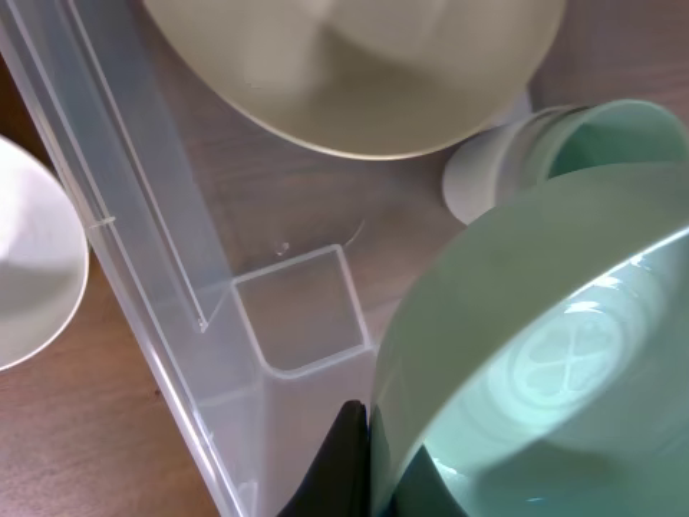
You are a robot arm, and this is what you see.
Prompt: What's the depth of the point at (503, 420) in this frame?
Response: 125 mm

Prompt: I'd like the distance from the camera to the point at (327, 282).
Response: 303 mm

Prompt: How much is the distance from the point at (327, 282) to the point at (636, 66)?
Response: 265 mm

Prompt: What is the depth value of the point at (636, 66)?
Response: 313 mm

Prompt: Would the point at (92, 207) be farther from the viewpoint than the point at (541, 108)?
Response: no

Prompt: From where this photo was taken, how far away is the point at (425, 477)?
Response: 63 mm

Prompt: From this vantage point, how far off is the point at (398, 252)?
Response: 308 mm

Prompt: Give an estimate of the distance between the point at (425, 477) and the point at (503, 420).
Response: 72 mm

